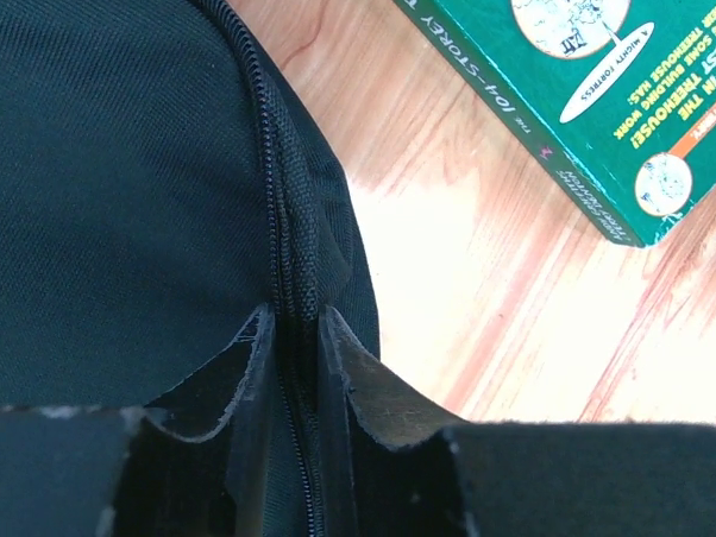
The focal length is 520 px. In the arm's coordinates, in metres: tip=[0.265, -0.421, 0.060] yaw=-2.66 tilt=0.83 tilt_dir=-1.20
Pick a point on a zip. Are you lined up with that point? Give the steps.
Zip: pixel (223, 14)
Spot straight below the gripper: (296, 316)
Error right in the image ≈ -0.022 m
Error up in the image ≈ 0.090 m
Image right, in the arm's axes = (cos(yaw), sin(yaw)) = (cos(-2.66), sin(-2.66)) = (-0.886, -0.463)
Image up, in the arm's axes = (-sin(yaw), cos(yaw)) = (0.463, -0.886)
Move = error right × image right + error up × image up = -0.022 × (-0.886, -0.463) + 0.090 × (0.463, -0.886) = (0.061, -0.070) m
Target = tip + move = (0.265, -0.421) + (0.061, -0.070) = (0.326, -0.491) m
Distance to move = √(0.061² + (-0.070)²) = 0.093 m
Lined up (within 0.02 m)? 0.093 ≥ 0.02, so no
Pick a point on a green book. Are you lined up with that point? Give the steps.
Green book: pixel (629, 62)
Spot straight below the gripper: (296, 316)
Error right in the image ≈ 0.122 m
Error up in the image ≈ 0.086 m
Image right, in the arm's axes = (cos(yaw), sin(yaw)) = (cos(-2.66), sin(-2.66)) = (-0.886, -0.463)
Image up, in the arm's axes = (-sin(yaw), cos(yaw)) = (0.463, -0.886)
Move = error right × image right + error up × image up = 0.122 × (-0.886, -0.463) + 0.086 × (0.463, -0.886) = (-0.068, -0.133) m
Target = tip + move = (0.265, -0.421) + (-0.068, -0.133) = (0.197, -0.554) m
Distance to move = √((-0.068)² + (-0.133)²) = 0.149 m
Lined up (within 0.02 m)? 0.149 ≥ 0.02, so no
